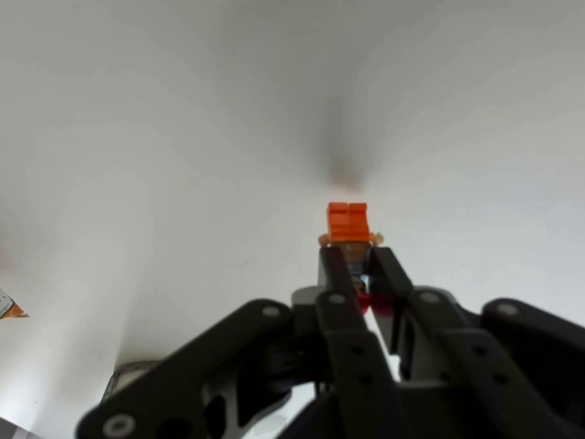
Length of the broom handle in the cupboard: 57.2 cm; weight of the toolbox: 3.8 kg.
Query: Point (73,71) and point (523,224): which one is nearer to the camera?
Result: point (73,71)
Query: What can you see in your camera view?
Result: A black gripper is holding a small toy figure with orange legs above a plain pale surface, with a few other objects partly visible at the left edge.
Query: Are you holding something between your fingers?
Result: Yes, there is something between my fingers.
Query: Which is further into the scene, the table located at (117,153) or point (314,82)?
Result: the table located at (117,153)
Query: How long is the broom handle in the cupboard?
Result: 57.2 cm.
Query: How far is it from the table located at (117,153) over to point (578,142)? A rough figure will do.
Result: 18 cm
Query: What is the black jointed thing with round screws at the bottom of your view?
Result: My gripper.
